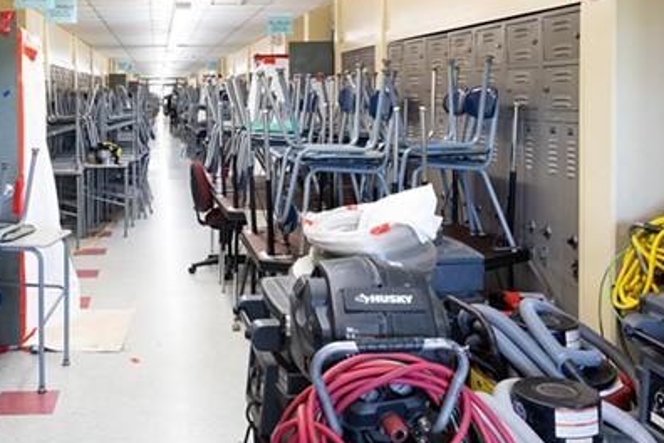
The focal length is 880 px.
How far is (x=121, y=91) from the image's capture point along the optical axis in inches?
529

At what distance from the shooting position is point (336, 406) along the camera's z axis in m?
1.66

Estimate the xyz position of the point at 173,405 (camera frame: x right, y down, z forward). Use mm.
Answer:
(-717, 831, 3936)

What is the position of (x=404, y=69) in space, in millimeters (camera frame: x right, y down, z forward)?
(594, -1244, 7266)

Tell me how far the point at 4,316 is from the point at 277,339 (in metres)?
3.05

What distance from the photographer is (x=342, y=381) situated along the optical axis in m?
1.65

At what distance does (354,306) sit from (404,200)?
42.5 inches

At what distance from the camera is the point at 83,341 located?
493cm

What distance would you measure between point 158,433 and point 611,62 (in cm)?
257

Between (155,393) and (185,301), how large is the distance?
76.8 inches

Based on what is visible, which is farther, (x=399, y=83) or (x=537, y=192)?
(x=399, y=83)

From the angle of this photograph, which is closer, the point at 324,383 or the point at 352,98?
the point at 324,383

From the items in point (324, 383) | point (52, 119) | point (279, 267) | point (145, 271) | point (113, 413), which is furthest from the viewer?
point (52, 119)

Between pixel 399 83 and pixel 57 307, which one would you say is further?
pixel 399 83

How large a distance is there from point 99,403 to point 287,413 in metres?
2.38

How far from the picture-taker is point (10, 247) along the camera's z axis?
3936 millimetres

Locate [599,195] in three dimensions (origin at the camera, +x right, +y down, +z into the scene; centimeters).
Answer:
(125, -12, 419)

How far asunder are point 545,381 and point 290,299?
0.60 meters

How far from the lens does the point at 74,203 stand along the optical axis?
30.2 ft

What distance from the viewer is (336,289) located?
6.12ft

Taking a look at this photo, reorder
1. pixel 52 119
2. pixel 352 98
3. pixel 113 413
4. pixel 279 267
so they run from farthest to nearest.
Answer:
pixel 52 119 → pixel 352 98 → pixel 279 267 → pixel 113 413

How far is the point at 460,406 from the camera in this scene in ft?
5.55

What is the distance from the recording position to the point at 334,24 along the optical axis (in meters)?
10.1
